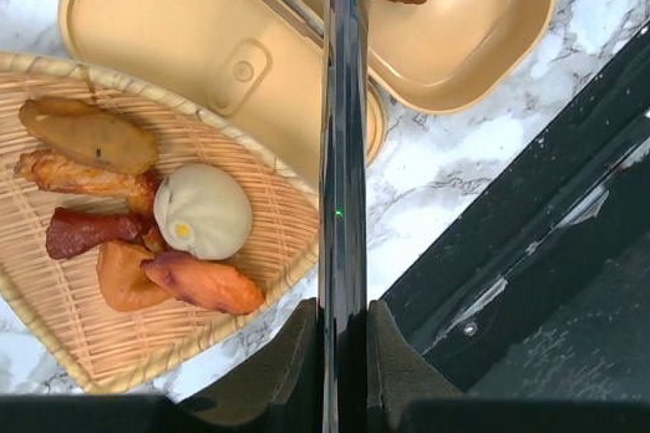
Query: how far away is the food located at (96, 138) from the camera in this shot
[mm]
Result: 256
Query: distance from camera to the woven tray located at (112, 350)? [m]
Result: 0.34
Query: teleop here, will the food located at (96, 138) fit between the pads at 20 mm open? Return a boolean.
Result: false
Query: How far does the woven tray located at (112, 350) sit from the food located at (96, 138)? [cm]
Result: 16
